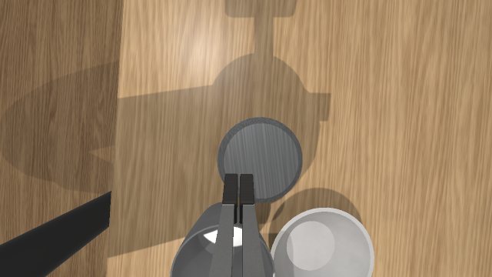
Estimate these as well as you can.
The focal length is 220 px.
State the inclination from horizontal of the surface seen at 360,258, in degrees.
approximately 57 degrees

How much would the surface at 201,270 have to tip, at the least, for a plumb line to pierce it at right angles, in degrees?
approximately 83 degrees

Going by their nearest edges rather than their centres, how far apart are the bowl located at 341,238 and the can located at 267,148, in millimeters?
approximately 62 millimetres

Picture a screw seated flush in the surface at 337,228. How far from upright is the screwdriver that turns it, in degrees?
approximately 52 degrees

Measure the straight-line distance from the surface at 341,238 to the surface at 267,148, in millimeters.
approximately 204 millimetres

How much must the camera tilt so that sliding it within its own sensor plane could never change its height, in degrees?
approximately 5 degrees

